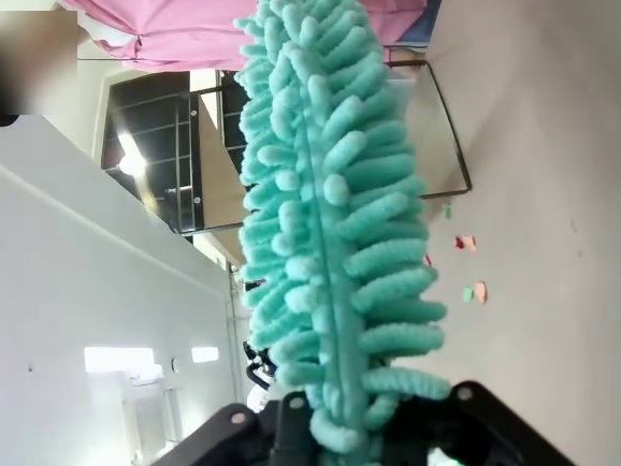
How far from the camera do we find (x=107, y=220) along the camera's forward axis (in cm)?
262.6

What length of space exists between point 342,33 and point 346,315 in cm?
9.5

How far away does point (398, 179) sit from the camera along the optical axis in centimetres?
11.3

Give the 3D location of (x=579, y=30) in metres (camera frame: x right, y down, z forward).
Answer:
(0.195, -0.147, 0.206)

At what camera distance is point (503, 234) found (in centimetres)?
38.6

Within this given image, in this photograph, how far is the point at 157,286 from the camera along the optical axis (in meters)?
3.36

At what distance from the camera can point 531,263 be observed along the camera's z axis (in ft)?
1.11

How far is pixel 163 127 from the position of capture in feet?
19.94

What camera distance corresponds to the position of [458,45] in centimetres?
40.4

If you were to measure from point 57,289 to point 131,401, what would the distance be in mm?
1071

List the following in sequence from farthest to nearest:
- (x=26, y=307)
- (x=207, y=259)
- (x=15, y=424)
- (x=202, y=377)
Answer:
(x=207, y=259), (x=202, y=377), (x=26, y=307), (x=15, y=424)

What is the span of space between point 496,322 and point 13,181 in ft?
7.41

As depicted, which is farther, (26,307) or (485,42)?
(26,307)

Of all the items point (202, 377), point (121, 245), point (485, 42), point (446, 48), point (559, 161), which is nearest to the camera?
point (559, 161)

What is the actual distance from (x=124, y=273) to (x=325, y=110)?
3075mm

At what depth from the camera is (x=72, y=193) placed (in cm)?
219.9

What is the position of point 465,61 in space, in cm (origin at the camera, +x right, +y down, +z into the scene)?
(17.9, -19.7, 39.7)

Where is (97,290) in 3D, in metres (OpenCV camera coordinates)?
(-1.455, 0.386, 2.388)

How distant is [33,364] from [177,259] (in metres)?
2.35

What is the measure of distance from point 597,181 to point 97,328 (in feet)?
8.97

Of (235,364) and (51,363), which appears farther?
(235,364)

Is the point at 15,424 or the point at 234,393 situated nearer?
the point at 15,424

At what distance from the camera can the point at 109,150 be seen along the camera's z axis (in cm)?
571.9
